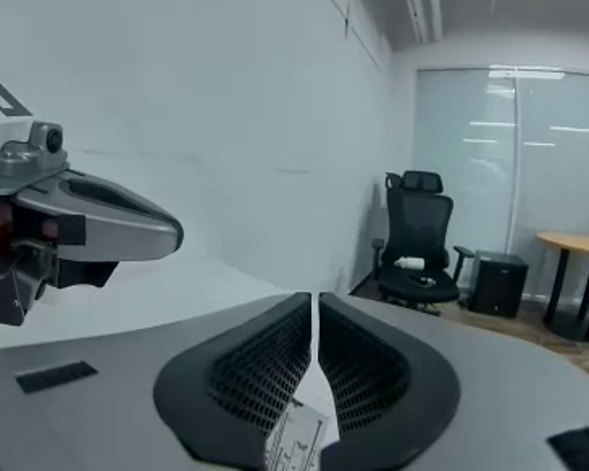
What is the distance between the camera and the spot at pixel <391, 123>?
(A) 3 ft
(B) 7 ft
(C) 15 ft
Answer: (B) 7 ft
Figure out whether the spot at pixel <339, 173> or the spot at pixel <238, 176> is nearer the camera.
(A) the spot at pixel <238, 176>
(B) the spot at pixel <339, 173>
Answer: (A) the spot at pixel <238, 176>
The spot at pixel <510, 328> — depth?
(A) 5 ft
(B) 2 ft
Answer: (A) 5 ft
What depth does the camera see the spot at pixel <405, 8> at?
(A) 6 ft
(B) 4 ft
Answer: (A) 6 ft
